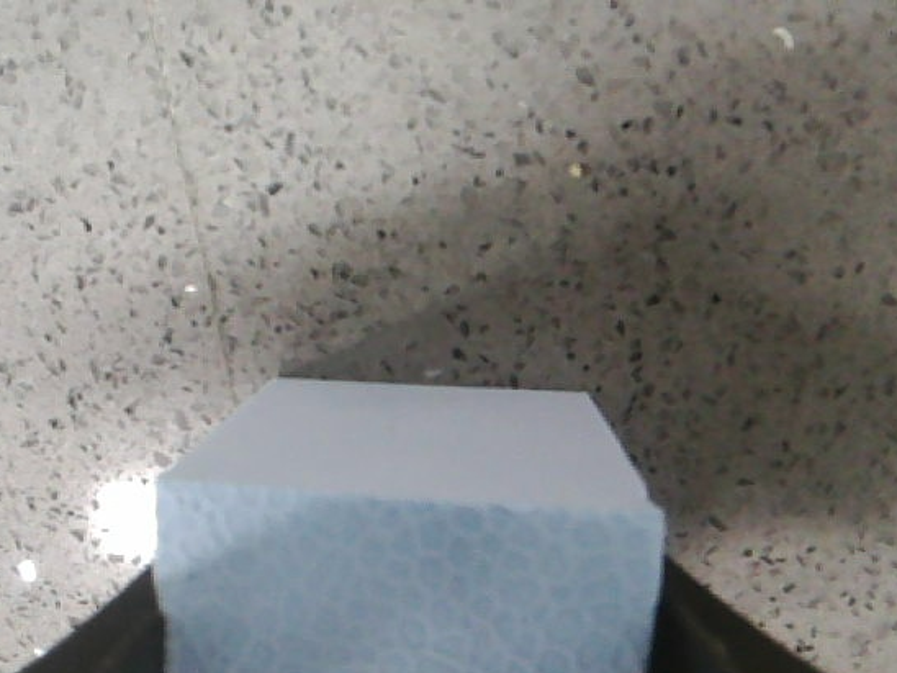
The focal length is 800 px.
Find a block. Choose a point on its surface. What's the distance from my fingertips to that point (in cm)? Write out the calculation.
Where the fingertips would meet: at (423, 595), depth ≈ 11.7 cm
Block: at (410, 573), depth ≈ 9.4 cm
Forward = object depth - fingertip depth = 9.4 - 11.7 = -2.3 cm
Right of the fingertips ≈ -0.2 cm
Down from the fingertips ≈ -0.9 cm
Straight-line distance = √(forward² + right² + down²) = √((-2.3)² + (-0.2)² + (-0.9)²) = 2.5 cm
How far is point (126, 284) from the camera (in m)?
0.154
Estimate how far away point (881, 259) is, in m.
0.143
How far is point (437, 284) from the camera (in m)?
0.149
